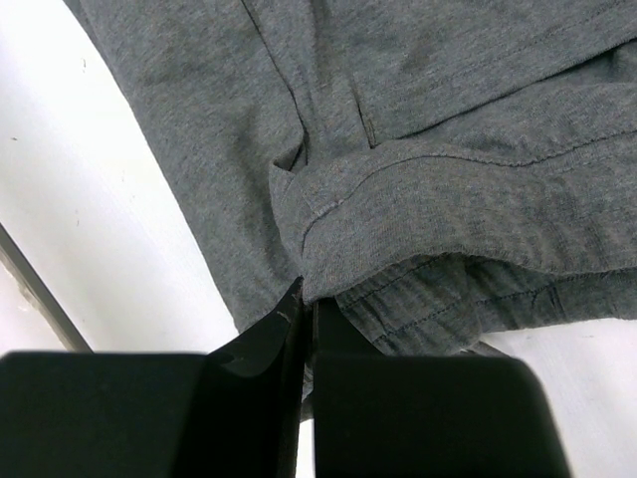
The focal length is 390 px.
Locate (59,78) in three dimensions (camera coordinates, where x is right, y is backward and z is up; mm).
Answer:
(-159, -229, 94)

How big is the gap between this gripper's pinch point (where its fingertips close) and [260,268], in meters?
0.057

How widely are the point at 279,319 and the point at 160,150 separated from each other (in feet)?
0.465

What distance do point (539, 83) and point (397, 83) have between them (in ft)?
0.210

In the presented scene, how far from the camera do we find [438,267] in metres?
0.156

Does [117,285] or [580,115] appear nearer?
[580,115]

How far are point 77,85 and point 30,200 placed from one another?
8.8cm

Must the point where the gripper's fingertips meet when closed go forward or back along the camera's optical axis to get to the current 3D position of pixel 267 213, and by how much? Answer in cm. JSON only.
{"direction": "forward", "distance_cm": 5.1}

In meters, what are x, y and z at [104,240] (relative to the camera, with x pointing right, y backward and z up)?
(-0.146, -0.254, -0.003)

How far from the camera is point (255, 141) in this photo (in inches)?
7.86

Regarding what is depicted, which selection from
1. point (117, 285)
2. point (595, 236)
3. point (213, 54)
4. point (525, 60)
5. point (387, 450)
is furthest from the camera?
point (117, 285)

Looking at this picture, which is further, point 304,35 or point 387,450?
point 304,35

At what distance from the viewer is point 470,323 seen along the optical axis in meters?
0.167

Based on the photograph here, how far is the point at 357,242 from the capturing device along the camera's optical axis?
0.138m

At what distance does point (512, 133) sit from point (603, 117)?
0.035 meters

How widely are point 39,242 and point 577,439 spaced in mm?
364

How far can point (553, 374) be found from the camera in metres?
0.217

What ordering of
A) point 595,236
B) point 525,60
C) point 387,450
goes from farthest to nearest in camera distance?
1. point 525,60
2. point 595,236
3. point 387,450

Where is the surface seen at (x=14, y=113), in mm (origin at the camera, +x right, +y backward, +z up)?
(-196, -241, 77)

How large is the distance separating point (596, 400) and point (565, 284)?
91mm

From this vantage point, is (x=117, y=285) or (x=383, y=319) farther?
(x=117, y=285)

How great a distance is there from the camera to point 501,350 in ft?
0.715

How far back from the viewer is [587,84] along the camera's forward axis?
171 mm

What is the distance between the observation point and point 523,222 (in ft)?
0.487

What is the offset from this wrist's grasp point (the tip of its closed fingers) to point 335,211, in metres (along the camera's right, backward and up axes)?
(0.009, -0.006, 0.029)

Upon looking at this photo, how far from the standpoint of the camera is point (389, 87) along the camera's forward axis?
0.617 ft

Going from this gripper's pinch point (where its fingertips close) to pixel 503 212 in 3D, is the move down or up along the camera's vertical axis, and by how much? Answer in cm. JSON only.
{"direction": "up", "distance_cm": 2.8}
